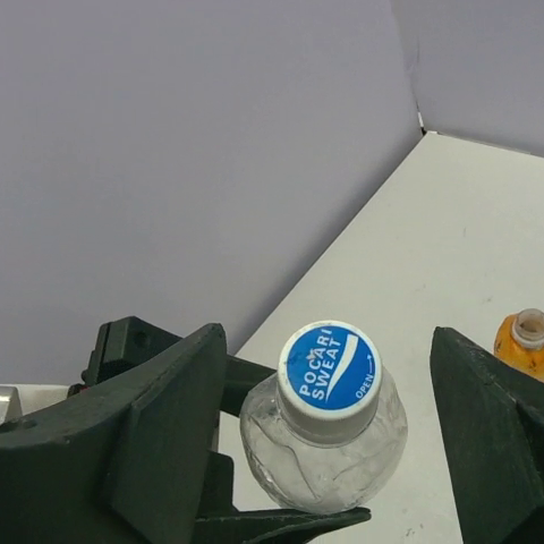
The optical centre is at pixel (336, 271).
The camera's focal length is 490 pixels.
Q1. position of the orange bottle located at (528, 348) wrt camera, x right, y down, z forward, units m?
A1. (0.164, 0.066, 0.418)

